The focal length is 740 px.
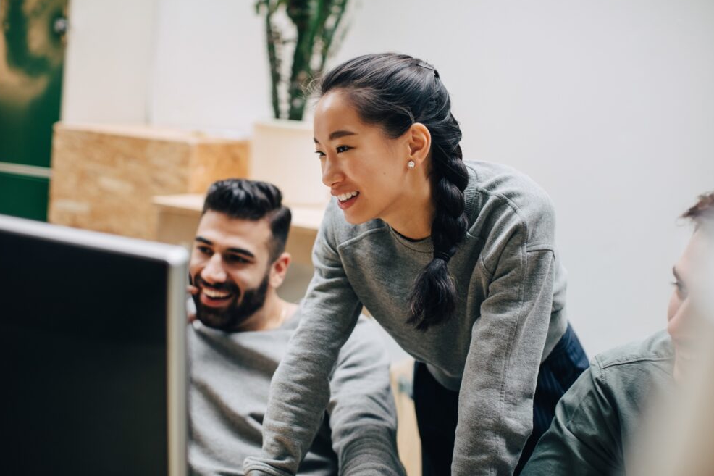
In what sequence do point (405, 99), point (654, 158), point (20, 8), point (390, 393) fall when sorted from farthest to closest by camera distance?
1. point (20, 8)
2. point (654, 158)
3. point (390, 393)
4. point (405, 99)

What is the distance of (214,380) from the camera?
1497 millimetres

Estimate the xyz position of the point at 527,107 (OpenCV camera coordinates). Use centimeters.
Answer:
(52, -40, 225)

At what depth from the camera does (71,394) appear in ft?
1.90

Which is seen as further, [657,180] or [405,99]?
[657,180]

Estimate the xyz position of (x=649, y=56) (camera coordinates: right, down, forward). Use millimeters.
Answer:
(798, -494, 2020)

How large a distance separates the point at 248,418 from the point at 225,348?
20 centimetres

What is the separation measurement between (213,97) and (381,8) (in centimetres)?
91

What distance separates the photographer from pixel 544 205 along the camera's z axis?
3.47 ft

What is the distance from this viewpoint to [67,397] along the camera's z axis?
1.91 feet

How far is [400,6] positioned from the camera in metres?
2.48

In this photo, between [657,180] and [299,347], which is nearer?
[299,347]

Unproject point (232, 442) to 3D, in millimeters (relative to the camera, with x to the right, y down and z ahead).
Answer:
(-238, 388, 1405)

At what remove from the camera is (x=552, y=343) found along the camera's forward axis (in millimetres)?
1281

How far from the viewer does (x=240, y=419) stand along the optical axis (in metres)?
1.42

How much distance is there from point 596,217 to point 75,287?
6.02 ft

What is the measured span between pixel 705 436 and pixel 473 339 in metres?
0.66

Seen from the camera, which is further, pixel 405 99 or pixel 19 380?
pixel 405 99

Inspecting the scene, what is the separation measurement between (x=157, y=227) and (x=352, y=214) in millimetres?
1368

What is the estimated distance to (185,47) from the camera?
10.2ft

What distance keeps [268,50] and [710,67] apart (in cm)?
133

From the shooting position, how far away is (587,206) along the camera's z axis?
2161mm

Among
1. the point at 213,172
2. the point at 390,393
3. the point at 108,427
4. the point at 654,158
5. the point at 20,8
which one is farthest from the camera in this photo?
the point at 20,8
